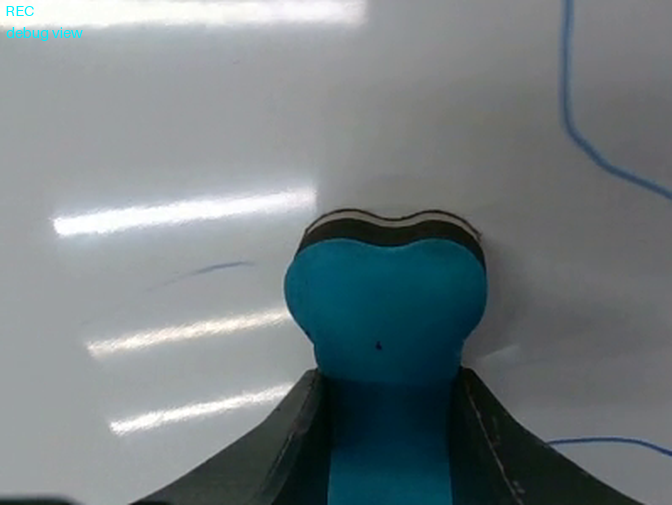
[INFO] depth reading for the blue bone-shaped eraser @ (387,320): 13.8 cm
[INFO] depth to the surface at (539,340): 16.2 cm
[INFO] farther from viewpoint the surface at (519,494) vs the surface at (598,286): the surface at (598,286)
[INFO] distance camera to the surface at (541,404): 16.7 cm
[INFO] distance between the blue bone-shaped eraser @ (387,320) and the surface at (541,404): 5.8 cm
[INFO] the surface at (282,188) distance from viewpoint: 15.2 cm
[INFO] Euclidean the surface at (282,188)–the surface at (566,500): 9.8 cm
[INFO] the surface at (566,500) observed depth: 7.4 cm
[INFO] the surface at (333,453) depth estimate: 14.8 cm
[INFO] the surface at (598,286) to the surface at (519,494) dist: 9.3 cm
